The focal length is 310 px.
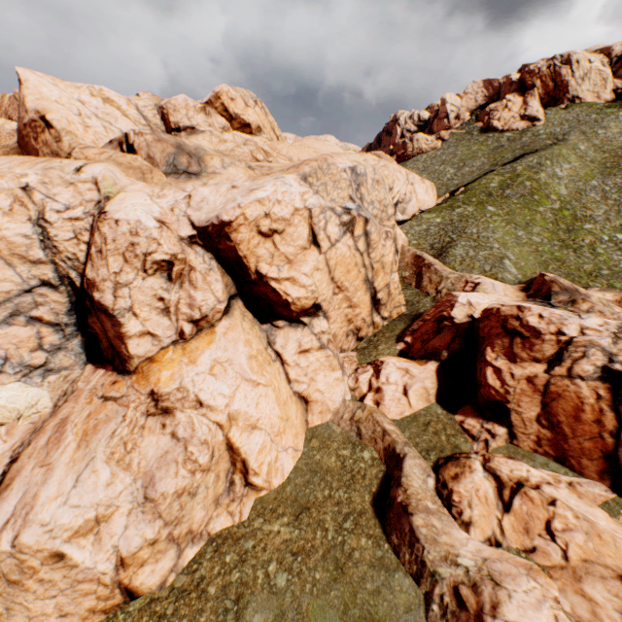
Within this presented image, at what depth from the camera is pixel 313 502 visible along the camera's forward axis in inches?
654

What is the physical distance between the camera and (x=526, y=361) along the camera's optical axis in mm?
19266

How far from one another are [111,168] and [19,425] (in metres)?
18.6

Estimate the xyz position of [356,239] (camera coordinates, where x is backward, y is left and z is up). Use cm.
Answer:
(-2478, -360, 569)

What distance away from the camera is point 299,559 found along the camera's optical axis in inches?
564

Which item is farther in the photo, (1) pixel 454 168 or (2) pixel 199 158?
(1) pixel 454 168

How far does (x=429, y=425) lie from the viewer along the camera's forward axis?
66.4ft

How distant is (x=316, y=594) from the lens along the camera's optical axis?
1309cm

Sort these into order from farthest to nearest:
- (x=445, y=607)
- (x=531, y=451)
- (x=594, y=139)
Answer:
(x=594, y=139) → (x=531, y=451) → (x=445, y=607)

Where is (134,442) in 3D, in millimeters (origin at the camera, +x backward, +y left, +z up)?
(-16281, 9235, -6894)

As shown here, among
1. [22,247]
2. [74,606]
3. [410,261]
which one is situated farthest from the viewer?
[410,261]

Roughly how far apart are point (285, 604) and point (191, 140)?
116 feet

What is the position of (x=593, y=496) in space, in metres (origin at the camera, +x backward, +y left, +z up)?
(-15.24, -13.84, -9.07)

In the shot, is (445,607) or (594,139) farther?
(594,139)

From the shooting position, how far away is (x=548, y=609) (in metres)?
11.4

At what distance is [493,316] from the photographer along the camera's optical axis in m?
21.3

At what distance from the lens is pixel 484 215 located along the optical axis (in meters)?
41.4

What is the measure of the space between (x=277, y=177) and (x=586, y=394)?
24661mm

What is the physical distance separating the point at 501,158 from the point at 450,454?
65.6 metres

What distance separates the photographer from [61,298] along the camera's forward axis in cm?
2177

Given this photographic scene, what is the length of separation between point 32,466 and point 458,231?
44.4 m

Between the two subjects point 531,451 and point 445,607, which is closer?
point 445,607

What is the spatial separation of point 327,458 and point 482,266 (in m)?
27.2
